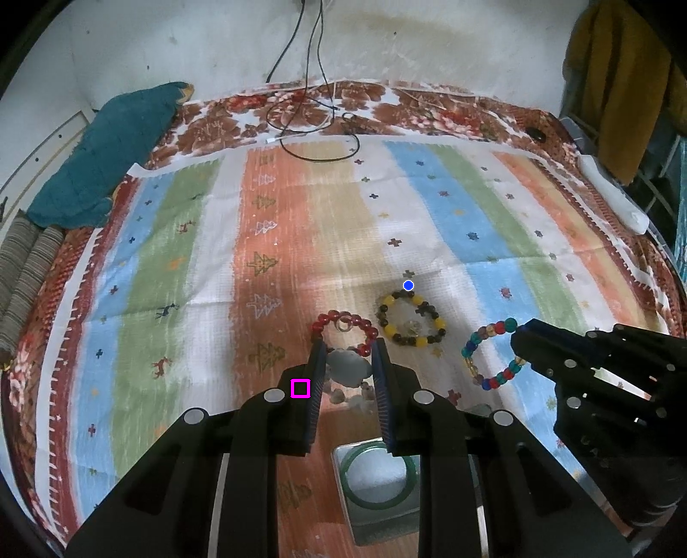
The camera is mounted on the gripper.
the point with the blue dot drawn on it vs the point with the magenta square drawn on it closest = The point with the magenta square drawn on it.
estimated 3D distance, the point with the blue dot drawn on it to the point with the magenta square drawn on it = 0.275 m.
